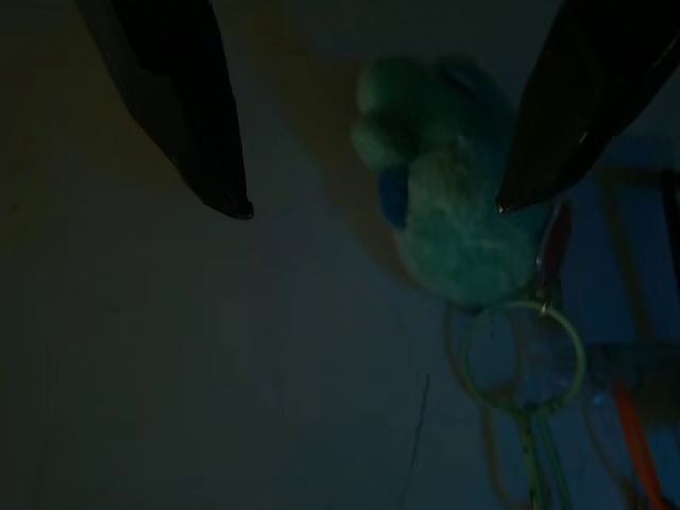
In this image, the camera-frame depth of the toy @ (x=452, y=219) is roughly 14 centimeters.
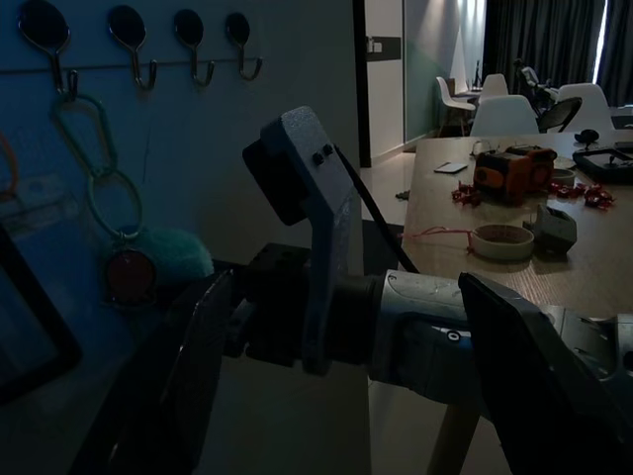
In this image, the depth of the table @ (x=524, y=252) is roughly 57 centimeters.
